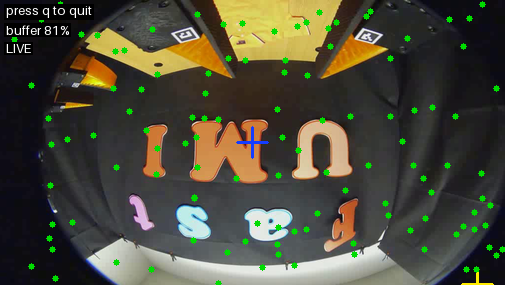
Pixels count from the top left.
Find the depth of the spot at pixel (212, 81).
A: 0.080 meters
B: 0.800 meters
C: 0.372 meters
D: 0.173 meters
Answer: B: 0.800 meters
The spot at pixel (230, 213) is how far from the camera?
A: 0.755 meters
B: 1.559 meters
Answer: A: 0.755 meters
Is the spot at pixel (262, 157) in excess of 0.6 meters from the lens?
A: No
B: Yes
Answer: B: Yes
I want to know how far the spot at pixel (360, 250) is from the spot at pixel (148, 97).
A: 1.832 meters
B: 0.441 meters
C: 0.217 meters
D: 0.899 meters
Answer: A: 1.832 meters
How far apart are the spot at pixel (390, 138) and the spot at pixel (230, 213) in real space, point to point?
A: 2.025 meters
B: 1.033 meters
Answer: B: 1.033 meters
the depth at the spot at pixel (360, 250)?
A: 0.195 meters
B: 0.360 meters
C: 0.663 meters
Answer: C: 0.663 meters
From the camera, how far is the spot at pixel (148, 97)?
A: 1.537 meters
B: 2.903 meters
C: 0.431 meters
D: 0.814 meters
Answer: D: 0.814 meters
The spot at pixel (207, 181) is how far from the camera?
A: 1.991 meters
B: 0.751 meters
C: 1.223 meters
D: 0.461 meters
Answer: B: 0.751 meters
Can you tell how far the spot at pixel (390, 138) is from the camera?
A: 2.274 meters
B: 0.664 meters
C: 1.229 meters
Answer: B: 0.664 meters
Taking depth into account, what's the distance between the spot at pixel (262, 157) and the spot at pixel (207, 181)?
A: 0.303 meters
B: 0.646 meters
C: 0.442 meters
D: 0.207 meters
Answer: A: 0.303 meters
